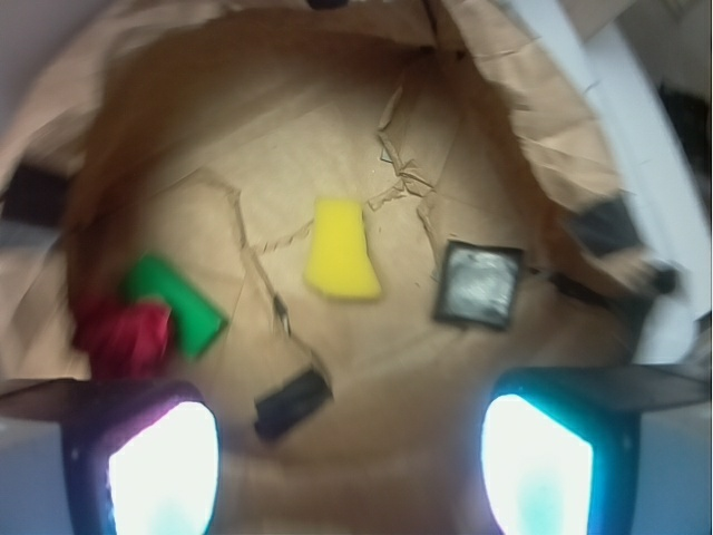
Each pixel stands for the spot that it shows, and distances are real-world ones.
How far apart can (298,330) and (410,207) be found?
0.097 m

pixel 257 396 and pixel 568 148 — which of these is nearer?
pixel 568 148

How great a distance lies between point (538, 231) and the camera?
0.204 metres

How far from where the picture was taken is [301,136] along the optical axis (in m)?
0.211

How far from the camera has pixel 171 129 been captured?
0.648 feet

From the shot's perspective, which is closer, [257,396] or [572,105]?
[572,105]

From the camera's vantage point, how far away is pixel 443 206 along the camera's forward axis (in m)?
0.212

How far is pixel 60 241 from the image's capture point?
0.440ft

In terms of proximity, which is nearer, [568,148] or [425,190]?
[568,148]

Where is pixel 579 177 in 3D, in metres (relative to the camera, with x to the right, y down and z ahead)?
(0.082, -0.032, 0.120)

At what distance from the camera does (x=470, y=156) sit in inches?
8.24

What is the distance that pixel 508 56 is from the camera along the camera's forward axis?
11.8 cm

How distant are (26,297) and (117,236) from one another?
0.091 m

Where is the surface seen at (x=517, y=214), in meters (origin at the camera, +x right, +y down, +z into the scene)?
(0.103, -0.034, 0.209)

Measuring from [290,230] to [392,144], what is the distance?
0.253 ft

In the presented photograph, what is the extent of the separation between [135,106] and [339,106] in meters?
0.107

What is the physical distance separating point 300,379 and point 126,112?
0.548 feet

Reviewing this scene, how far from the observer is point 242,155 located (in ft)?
0.693

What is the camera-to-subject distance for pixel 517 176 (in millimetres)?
205

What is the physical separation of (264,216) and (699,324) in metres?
0.299

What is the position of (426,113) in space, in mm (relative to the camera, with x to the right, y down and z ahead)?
(50, -92, 208)
